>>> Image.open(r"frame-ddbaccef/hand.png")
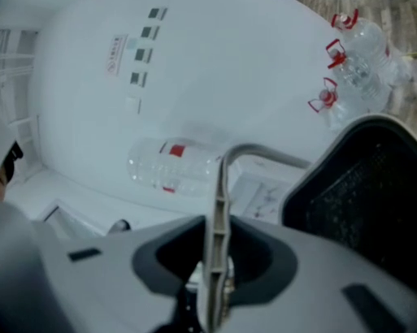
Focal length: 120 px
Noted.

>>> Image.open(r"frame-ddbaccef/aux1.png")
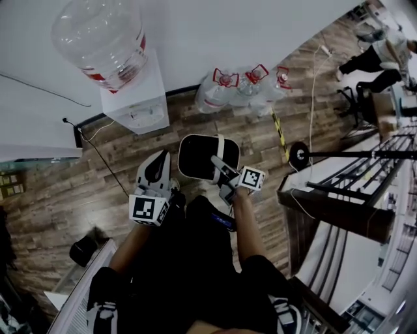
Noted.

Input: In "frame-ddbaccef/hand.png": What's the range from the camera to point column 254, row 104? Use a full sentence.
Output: Along the camera's viewing axis, point column 254, row 104 is 0.504 m out.
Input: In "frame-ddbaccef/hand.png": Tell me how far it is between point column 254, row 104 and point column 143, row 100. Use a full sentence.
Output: The Euclidean distance from point column 254, row 104 to point column 143, row 100 measures 0.564 m.
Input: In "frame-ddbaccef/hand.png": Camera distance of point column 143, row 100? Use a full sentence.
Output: The camera's distance to point column 143, row 100 comes out to 0.553 m.
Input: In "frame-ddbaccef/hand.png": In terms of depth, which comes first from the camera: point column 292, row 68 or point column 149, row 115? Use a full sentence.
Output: In the depth comparison of point column 292, row 68 and point column 149, row 115, the closer one is point column 292, row 68.
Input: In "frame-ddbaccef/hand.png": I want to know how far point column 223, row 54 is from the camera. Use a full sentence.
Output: The camera sees point column 223, row 54 at a depth of 0.407 m.
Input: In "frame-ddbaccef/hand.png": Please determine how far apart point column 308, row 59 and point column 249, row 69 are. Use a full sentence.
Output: The real-world distance between point column 308, row 59 and point column 249, row 69 is approximately 0.298 m.
